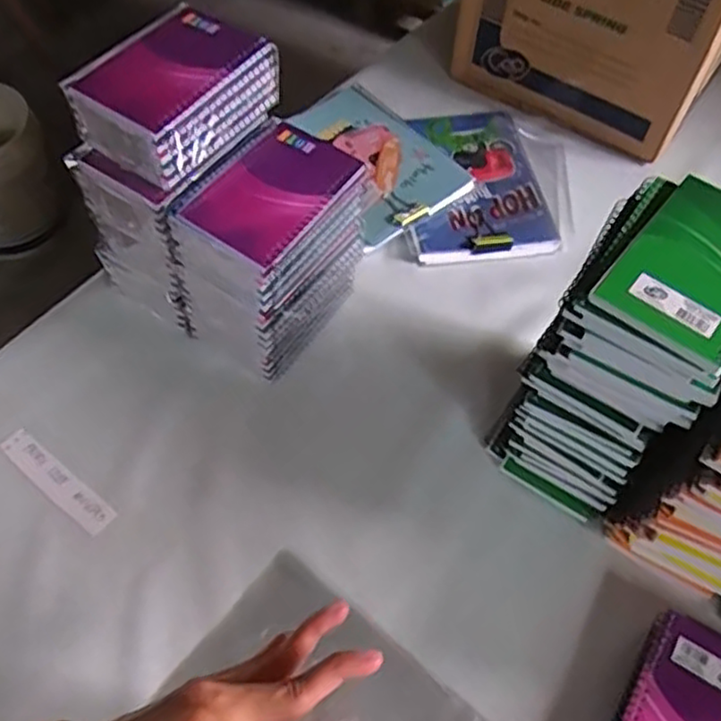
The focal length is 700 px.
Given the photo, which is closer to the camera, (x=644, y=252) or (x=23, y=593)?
(x=644, y=252)

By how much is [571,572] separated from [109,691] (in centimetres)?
35.1

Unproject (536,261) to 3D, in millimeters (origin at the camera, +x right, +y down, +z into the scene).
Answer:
(181, -102, 716)

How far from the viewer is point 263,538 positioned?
0.550 metres

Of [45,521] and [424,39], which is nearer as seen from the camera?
[45,521]

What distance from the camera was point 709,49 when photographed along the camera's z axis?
70.7 centimetres

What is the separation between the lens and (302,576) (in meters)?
0.539

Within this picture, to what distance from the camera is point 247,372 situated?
630 millimetres

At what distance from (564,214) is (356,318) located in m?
0.275

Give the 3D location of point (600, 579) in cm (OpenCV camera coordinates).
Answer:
(18.7, 17.0, 54.0)

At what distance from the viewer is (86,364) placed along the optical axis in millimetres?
643

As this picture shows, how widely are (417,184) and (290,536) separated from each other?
0.412 meters

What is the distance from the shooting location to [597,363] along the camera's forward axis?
424mm

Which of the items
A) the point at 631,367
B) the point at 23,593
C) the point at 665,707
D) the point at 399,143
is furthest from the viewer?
the point at 399,143

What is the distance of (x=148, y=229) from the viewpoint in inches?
21.96

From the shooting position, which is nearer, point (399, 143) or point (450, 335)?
point (450, 335)

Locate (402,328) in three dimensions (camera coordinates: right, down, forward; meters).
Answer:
(0.040, -0.030, 0.659)

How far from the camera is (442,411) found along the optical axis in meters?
0.614

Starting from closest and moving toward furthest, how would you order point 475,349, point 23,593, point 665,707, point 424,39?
point 665,707 → point 23,593 → point 475,349 → point 424,39

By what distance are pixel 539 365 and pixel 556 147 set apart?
0.442m

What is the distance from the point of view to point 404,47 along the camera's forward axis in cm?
95.1

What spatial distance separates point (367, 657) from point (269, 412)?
0.276m

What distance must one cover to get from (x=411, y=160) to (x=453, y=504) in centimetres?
40.2
